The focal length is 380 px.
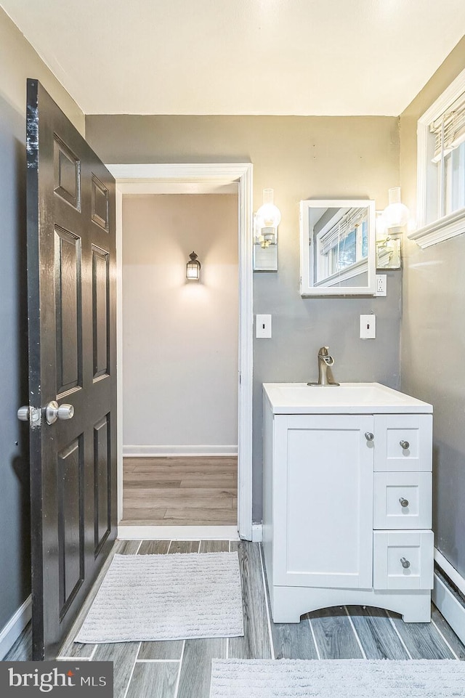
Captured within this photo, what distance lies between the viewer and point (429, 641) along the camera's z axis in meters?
1.47

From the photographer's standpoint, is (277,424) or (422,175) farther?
(422,175)

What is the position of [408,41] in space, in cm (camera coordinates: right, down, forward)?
(72, -127, 158)

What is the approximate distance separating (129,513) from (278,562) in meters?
1.29

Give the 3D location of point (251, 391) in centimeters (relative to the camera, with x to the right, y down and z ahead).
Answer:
(11, 24, 215)

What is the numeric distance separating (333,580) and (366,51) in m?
2.21

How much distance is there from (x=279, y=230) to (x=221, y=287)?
1.41 metres

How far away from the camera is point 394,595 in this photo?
156 centimetres

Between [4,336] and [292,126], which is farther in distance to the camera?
[292,126]

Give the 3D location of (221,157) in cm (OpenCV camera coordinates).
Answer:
(-6, -106, 213)

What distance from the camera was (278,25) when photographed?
1.49 m

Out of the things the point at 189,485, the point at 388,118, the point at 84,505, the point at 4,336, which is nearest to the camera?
the point at 4,336

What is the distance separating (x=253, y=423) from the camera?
85.6 inches

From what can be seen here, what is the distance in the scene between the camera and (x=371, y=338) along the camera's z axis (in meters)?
2.16

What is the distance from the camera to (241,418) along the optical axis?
7.13 feet

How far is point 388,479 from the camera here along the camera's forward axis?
1550 millimetres

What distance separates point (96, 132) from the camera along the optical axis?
214 centimetres

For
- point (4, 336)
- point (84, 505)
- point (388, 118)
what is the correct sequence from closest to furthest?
point (4, 336), point (84, 505), point (388, 118)

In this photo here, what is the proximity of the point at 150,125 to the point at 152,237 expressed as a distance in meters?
1.40

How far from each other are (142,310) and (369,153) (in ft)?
7.33

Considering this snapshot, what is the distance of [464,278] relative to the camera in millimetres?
1552

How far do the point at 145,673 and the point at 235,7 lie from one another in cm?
239

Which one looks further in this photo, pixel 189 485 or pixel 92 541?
pixel 189 485
